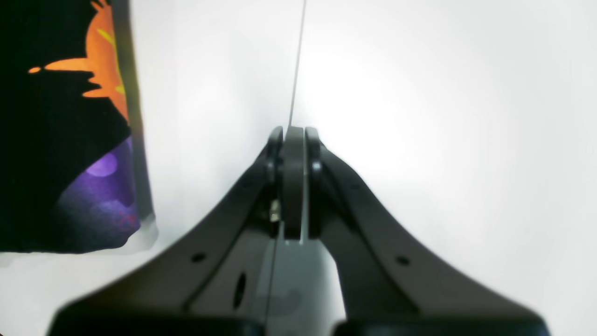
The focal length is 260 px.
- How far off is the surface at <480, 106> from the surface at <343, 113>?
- about 3.8 inches
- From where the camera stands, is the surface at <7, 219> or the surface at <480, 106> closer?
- the surface at <7, 219>
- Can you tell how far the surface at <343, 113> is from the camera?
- about 7.0 inches
